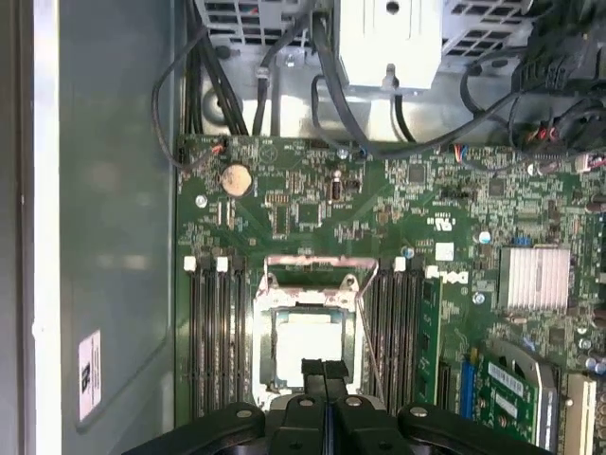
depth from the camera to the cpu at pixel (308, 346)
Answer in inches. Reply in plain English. The estimated depth of the cpu at pixel (308, 346) from the camera is 10.1in.
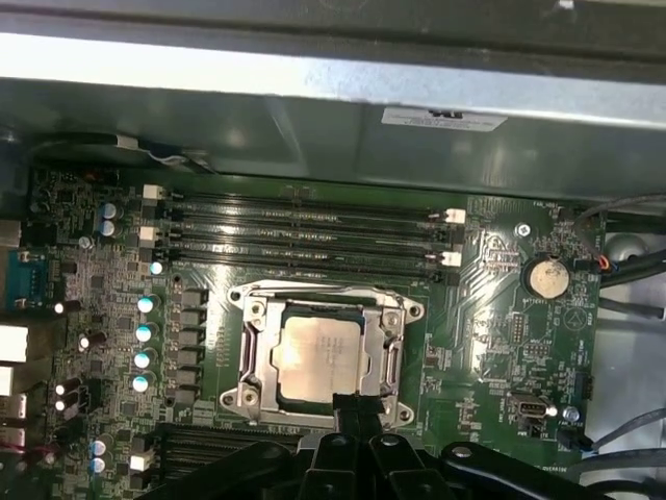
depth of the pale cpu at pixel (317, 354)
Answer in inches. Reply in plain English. The estimated depth of the pale cpu at pixel (317, 354) from the camera is 8.4in.
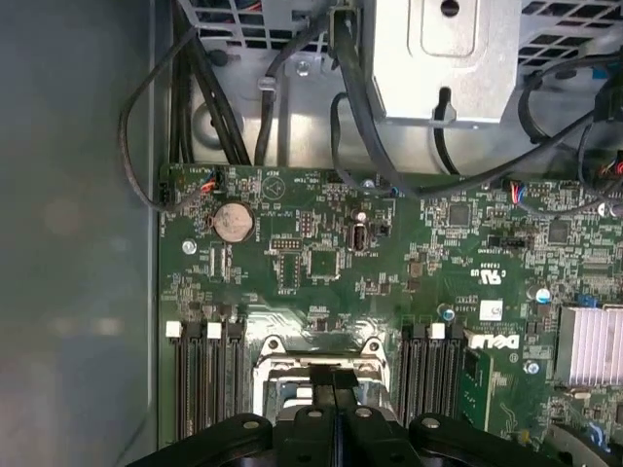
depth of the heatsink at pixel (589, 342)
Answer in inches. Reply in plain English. The estimated depth of the heatsink at pixel (589, 342) from the camera is 8.4in.
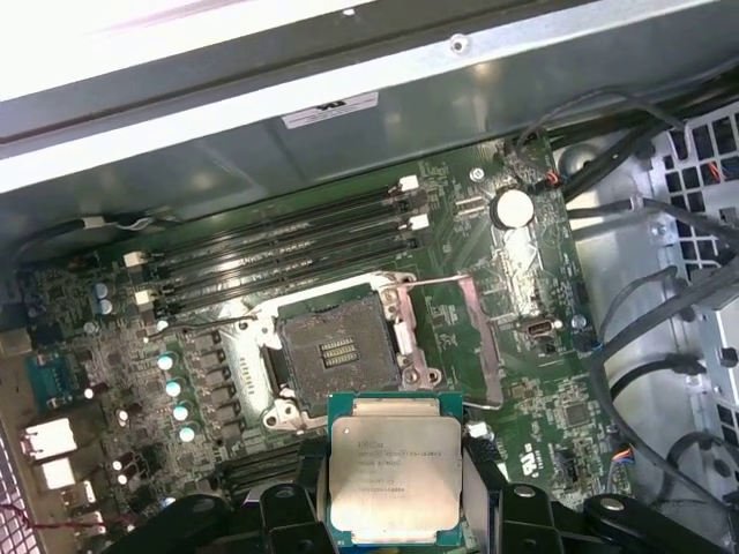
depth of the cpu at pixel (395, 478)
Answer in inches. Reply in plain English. The estimated depth of the cpu at pixel (395, 478) from the camera is 5.7in.
